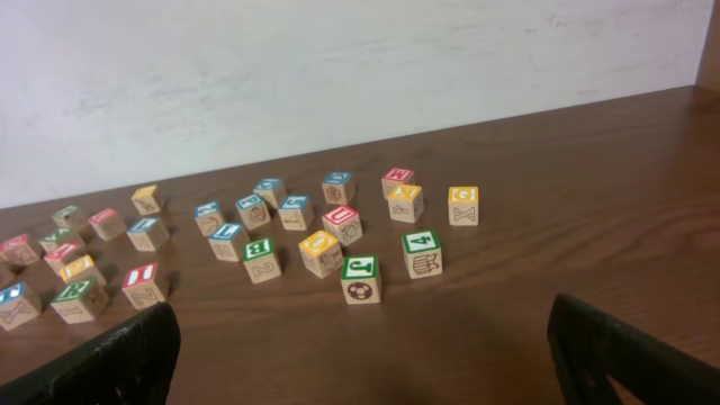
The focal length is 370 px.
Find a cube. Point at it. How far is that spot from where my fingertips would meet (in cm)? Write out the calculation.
Where the fingertips would meet: at (355, 334), depth ≈ 9.5 cm
Cube: at (421, 242), depth ≈ 33.1 cm
Ahead = object depth - fingertip depth = 33.1 - 9.5 = 23.6 cm
Right of the fingertips ≈ 5.9 cm
Down from the fingertips ≈ 0.3 cm
Total distance = sqrt(ahead^2 + right^2 + down^2) = sqrt(23.6^2 + 5.9^2 + 0.3^2) = 24.3 cm
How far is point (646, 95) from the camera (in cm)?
58.9
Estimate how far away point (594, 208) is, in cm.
37.2
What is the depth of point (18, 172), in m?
0.627
